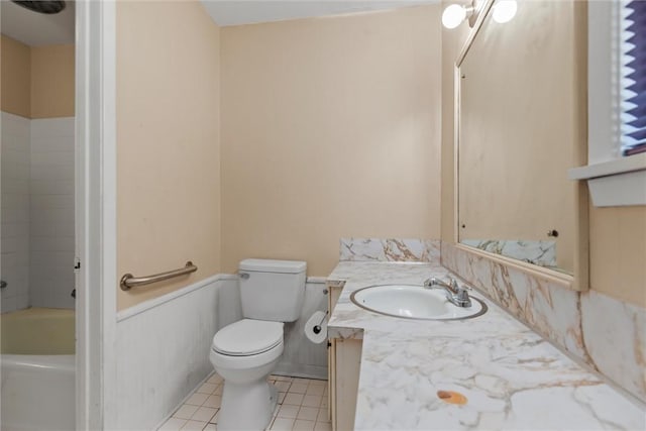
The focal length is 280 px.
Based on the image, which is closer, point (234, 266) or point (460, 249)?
point (460, 249)

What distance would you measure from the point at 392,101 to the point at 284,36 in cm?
87

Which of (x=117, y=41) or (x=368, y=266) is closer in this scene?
(x=117, y=41)

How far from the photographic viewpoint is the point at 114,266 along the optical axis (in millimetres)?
1162

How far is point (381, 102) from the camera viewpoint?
5.94 ft

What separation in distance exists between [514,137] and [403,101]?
97cm

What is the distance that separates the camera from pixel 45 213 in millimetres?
1978

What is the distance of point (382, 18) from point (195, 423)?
8.40ft

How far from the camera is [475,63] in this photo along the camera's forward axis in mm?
1256

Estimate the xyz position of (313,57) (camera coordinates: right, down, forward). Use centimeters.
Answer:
(-6, -106, 189)

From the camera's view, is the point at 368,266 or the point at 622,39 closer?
the point at 622,39

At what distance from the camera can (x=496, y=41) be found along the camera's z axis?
106cm

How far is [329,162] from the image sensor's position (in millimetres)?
1869

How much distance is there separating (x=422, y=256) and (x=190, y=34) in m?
1.95

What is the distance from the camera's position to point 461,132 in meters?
1.43

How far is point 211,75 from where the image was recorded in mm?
1903

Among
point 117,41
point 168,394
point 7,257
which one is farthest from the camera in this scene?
point 7,257

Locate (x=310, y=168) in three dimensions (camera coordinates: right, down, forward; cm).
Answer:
(-8, -32, 189)

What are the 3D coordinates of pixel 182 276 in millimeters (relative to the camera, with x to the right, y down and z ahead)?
(-792, 341, 1587)

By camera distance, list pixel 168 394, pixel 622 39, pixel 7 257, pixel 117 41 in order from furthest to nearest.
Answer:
1. pixel 7 257
2. pixel 168 394
3. pixel 117 41
4. pixel 622 39

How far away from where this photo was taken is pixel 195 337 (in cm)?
171

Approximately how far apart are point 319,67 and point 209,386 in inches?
84.9

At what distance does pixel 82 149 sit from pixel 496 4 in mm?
1654
